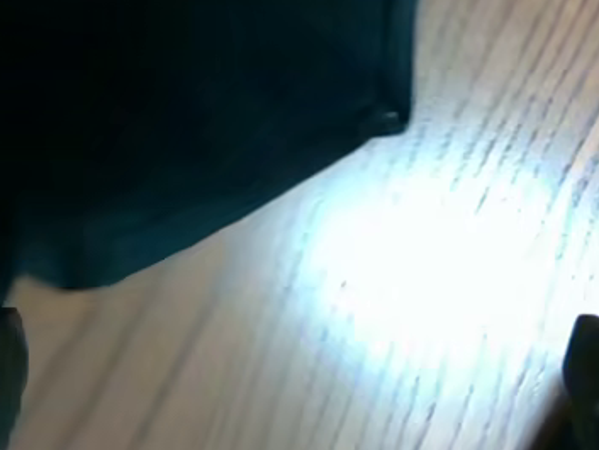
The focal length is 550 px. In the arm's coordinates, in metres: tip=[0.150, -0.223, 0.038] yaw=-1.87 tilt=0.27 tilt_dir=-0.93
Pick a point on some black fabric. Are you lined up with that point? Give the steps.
Black fabric: at (87, 36)
Spot straight below the gripper: (264, 249)
Gap right in the picture ≈ -0.040 m
Gap up in the picture ≈ 0.054 m
Picture right, in the arm's axes = (cos(yaw), sin(yaw)) = (cos(-1.87), sin(-1.87)) = (-0.295, -0.956)
Picture up, in the arm's axes = (-sin(yaw), cos(yaw)) = (0.956, -0.295)
Move = gap right * picture right + gap up * picture up = -0.040 * (-0.295, -0.956) + 0.054 * (0.956, -0.295) = (0.063, 0.022) m
Target = tip + move = (0.150, -0.223) + (0.063, 0.022) = (0.213, -0.201) m
Length of the move = sqrt(0.063^2 + 0.022^2) = 0.067 m
Lined up (within 0.02 m)? 0.067 >= 0.02, so no
